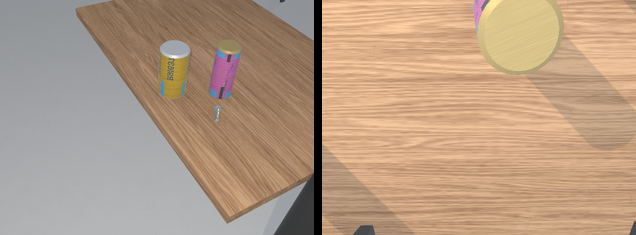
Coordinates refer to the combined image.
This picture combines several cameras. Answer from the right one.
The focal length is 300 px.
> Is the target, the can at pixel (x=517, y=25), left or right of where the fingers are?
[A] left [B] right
B
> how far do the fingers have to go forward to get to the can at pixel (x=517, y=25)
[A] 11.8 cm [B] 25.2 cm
A
